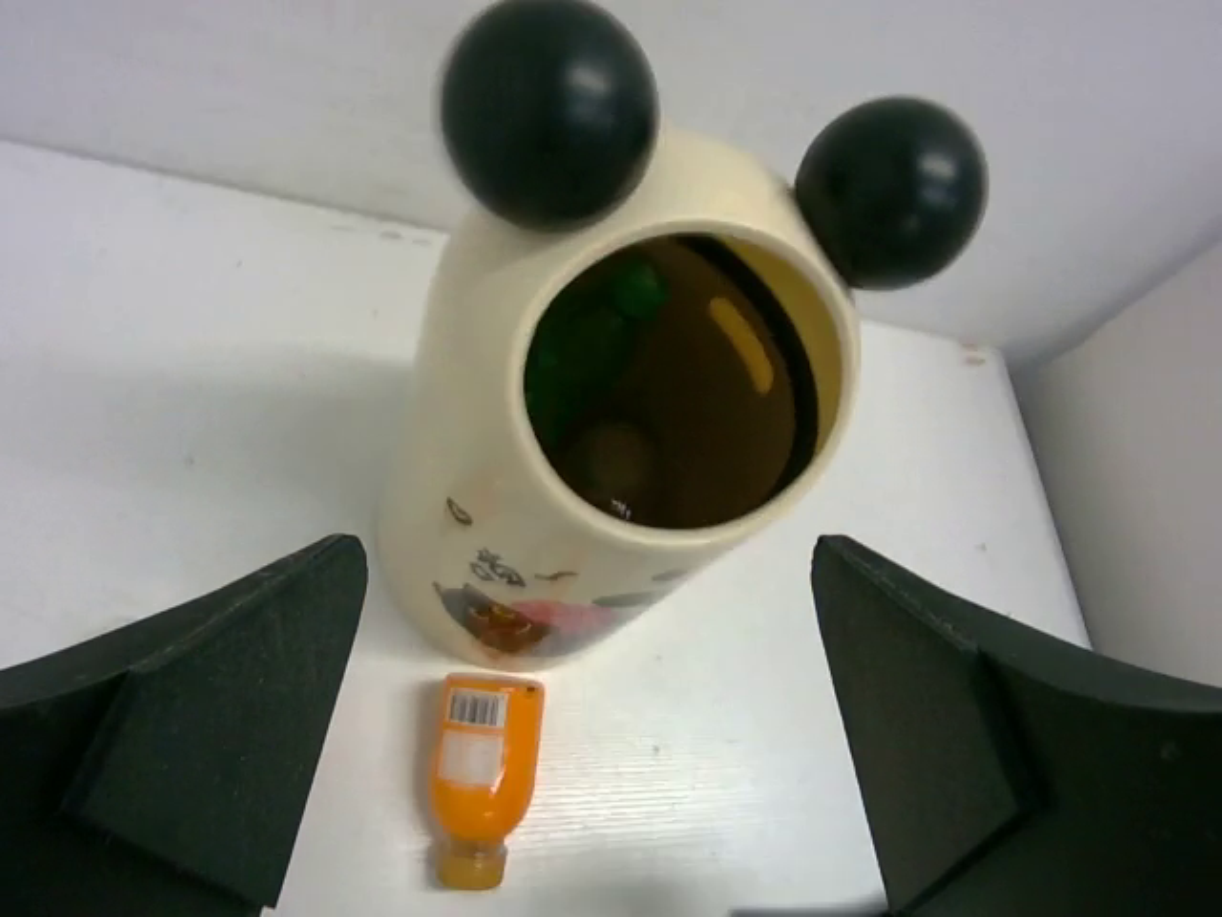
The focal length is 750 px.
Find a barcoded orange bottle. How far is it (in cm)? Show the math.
Pixel: (482, 782)
Edges: (430, 776), (530, 790)
Apparent span = sqrt((530 - 430)**2 + (790 - 776)**2) = 101 px
True span ~ 6.0 cm
Depth = focal length * true span / apparent span = 750 * 6.0 / 101 = 44.6 cm
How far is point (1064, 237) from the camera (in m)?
0.717
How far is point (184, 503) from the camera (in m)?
0.492
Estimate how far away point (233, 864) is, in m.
0.100
